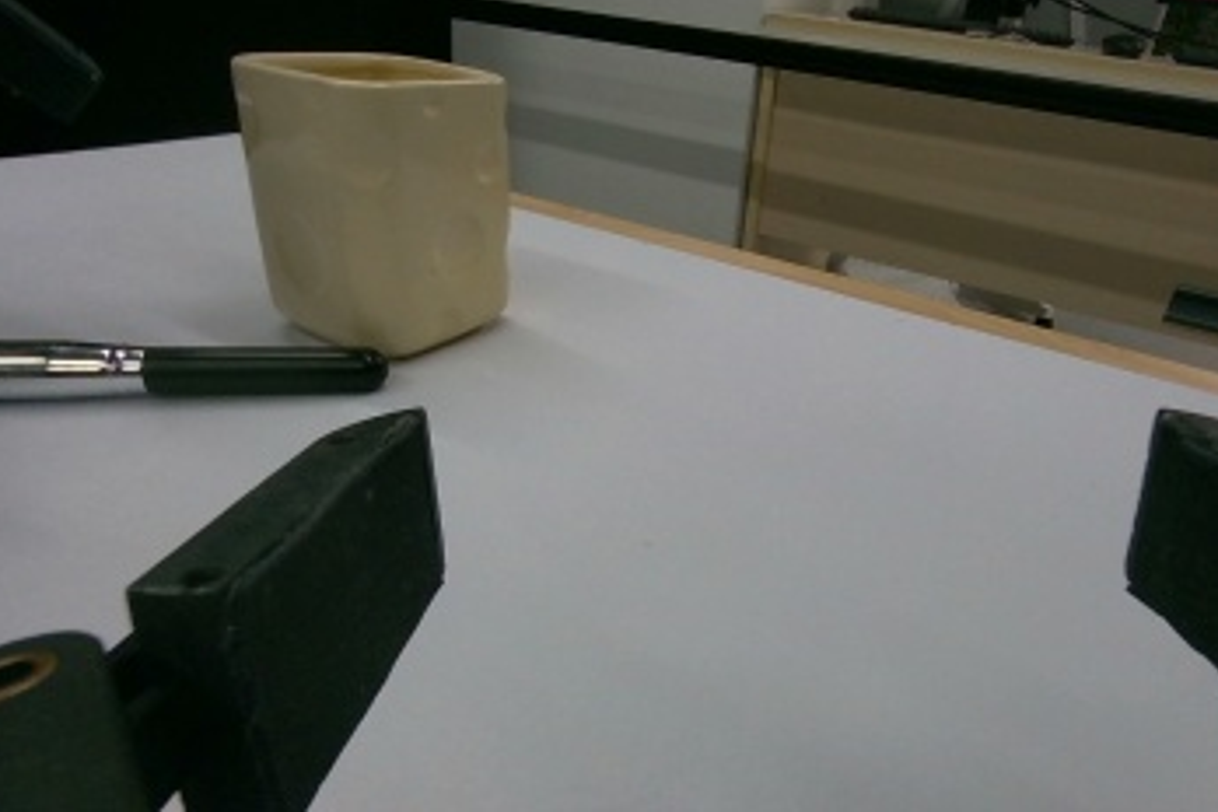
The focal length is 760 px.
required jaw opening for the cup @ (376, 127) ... 0.10 m
